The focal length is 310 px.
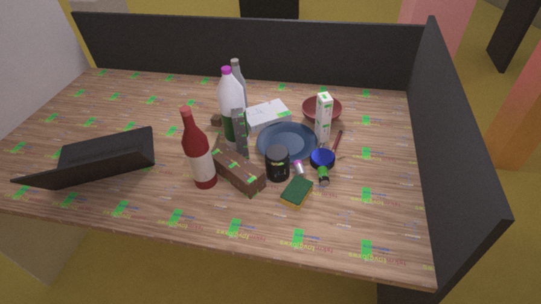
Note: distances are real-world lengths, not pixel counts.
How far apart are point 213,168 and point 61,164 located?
1.905 feet

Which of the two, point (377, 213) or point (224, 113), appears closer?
point (377, 213)

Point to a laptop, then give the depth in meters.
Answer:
(96, 166), 0.915 meters

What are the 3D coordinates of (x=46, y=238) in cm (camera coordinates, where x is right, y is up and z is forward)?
(-108.8, -42.0, 150.2)

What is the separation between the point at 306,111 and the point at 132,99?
0.789 m

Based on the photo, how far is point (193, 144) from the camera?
87.6 cm

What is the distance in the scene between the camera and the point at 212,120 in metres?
1.218

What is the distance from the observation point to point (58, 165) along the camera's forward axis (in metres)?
1.106

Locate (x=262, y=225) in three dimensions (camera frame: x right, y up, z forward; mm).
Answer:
(-22, -215, 906)

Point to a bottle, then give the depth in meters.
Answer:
(197, 152), 0.893 meters

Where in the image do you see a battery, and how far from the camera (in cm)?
(323, 176), 98.6 cm

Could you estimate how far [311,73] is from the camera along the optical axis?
1462 millimetres

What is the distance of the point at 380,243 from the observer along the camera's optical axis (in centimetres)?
84.9

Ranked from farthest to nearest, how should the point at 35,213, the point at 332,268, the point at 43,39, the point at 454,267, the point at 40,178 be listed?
the point at 43,39
the point at 35,213
the point at 40,178
the point at 332,268
the point at 454,267

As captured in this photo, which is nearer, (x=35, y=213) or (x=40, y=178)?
(x=40, y=178)

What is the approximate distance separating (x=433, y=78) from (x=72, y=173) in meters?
1.148

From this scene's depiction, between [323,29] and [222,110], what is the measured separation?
2.001ft

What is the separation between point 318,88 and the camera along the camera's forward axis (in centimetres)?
139.5

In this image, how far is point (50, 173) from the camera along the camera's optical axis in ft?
2.812

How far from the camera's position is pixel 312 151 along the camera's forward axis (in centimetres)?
107.1

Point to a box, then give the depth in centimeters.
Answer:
(240, 131), 100.7 centimeters
